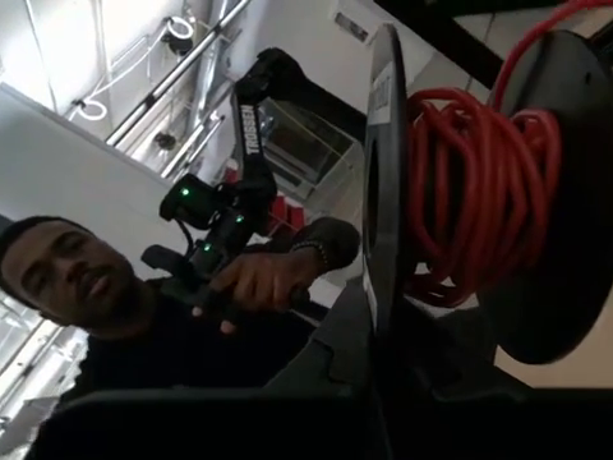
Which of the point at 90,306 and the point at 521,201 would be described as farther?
the point at 90,306

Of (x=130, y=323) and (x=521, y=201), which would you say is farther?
(x=130, y=323)

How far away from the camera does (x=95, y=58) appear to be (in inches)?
146.65

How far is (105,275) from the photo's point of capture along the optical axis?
668mm

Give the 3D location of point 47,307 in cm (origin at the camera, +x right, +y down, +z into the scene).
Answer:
(-39.8, 12.0, 66.4)

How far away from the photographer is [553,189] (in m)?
0.104

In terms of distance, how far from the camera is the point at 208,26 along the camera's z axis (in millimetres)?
4787

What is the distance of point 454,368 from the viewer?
6.2 cm

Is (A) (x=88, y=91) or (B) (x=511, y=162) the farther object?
(A) (x=88, y=91)

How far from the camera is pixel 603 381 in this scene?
294mm

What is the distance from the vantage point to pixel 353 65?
5.144 m

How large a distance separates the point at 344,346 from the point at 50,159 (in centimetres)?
292.4

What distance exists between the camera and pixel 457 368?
6.2cm

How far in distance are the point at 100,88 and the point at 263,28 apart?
6.933 ft

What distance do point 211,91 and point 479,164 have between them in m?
5.539

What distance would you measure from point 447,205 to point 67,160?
114.01 inches

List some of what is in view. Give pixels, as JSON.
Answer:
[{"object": "red wire", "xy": [484, 192]}]

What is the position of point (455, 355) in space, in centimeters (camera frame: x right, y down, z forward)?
(2.4, 2.1, 6.6)
